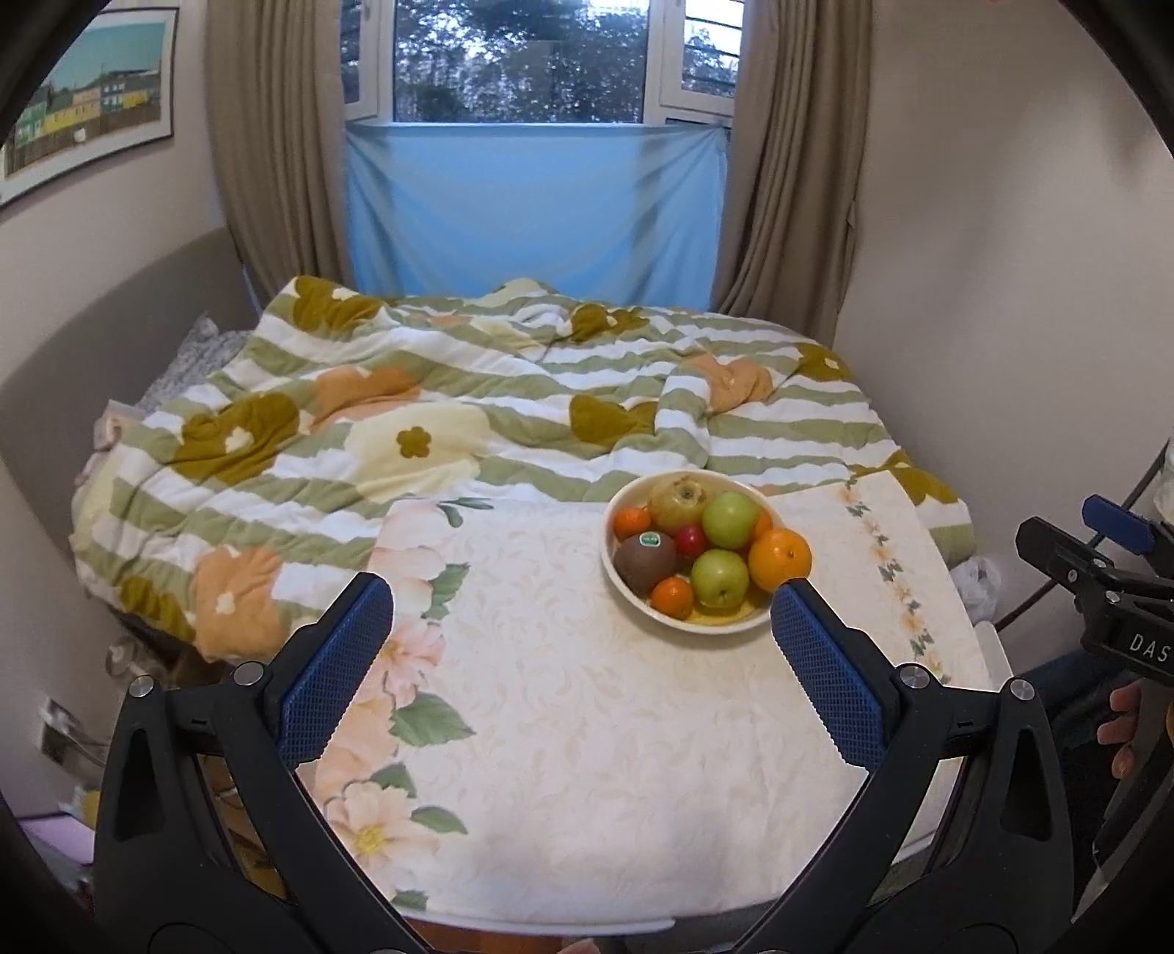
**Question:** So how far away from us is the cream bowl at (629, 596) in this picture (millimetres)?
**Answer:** 367 millimetres.

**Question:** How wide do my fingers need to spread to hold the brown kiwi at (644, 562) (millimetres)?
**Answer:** 58 millimetres.

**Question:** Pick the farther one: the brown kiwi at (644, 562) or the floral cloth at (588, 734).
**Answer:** The brown kiwi.

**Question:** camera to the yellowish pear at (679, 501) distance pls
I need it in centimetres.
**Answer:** 42.1 centimetres.

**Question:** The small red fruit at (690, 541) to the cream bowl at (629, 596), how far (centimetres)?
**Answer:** 7.6 centimetres.

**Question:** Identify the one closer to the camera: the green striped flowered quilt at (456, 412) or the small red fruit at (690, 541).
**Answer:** The small red fruit.

